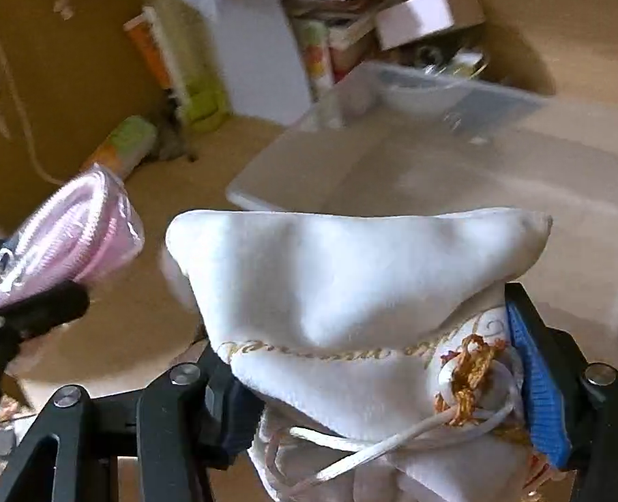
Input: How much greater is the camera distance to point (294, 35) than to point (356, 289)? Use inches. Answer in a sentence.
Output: Along the optical axis, point (294, 35) is offset behind point (356, 289) by 9.4 inches.
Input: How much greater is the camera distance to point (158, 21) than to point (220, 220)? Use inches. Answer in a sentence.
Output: Along the optical axis, point (158, 21) is offset behind point (220, 220) by 9.3 inches.
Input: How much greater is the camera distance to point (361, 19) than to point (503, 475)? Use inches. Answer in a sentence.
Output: Along the optical axis, point (361, 19) is offset behind point (503, 475) by 9.0 inches.
